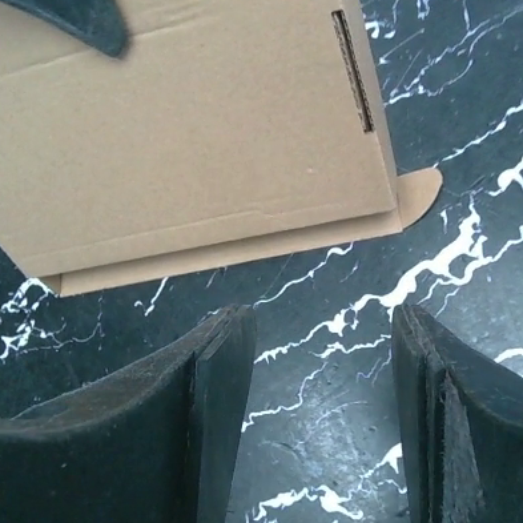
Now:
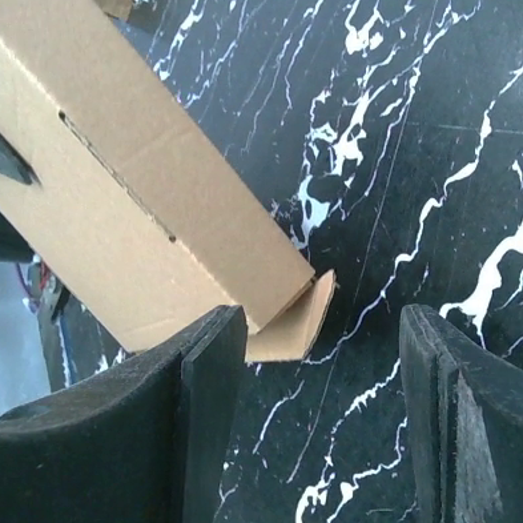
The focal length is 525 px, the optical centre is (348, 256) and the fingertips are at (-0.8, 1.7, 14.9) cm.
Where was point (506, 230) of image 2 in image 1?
[426, 255]
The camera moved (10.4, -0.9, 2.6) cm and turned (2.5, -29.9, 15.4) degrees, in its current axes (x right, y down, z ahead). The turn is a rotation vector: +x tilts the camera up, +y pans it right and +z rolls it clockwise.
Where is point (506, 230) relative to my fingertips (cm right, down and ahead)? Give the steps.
Match in image 1: (426, 255)
Lens distortion: small
With the camera's turn undone = (426, 255) rotated by (-2.5, 29.9, -15.4) degrees = (758, 211)
Shift in x = 758 - 506 = 252 px
Pixels from centre = 758 - 348 = 410 px
Depth = (focal length * move right - pixels from centre * move ahead) / shift = (525 * 10.4 - 410 * 2.6) / 252 = (5460 - 1066) / 252 = 4394 / 252 = 17.4 cm
Right of the camera = (x - centre x) * depth / focal length = (506 - 348) * 17.4 / 525 = 5.2 cm
Down from the camera = (y - centre y) * depth / focal length = (230 - 256) * 17.4 / 525 = -0.9 cm
Offset = (right, down, depth) - fingertips = (5.2, -0.9, 17.4) - (-0.8, 1.7, 14.9) = (6.0, -2.6, 2.5) cm
Between the fingers? no
